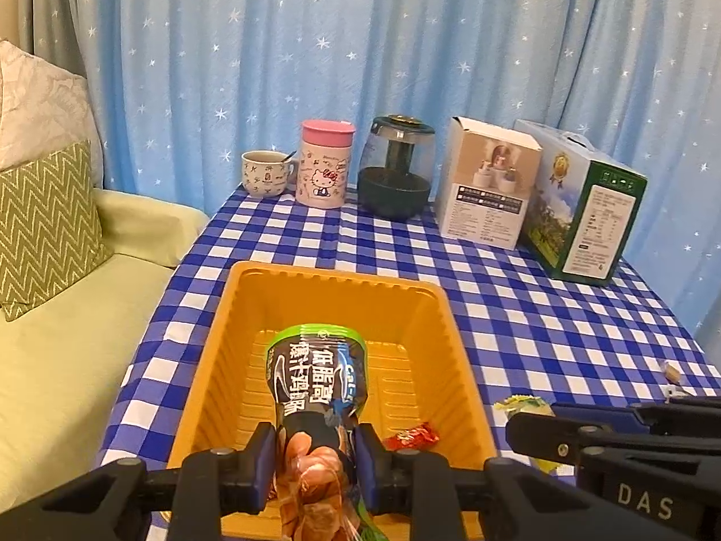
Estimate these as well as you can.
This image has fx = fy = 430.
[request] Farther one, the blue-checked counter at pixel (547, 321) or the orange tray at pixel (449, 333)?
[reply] The blue-checked counter.
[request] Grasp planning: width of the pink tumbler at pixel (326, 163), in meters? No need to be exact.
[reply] The pink tumbler at pixel (326, 163): about 0.09 m.
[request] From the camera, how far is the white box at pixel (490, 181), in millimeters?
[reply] About 610 mm.
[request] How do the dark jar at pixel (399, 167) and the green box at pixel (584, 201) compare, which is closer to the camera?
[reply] The green box is nearer the lens.
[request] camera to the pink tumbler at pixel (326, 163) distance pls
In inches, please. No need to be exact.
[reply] It's 26 in away.
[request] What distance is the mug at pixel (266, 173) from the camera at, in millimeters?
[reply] It's 691 mm away.
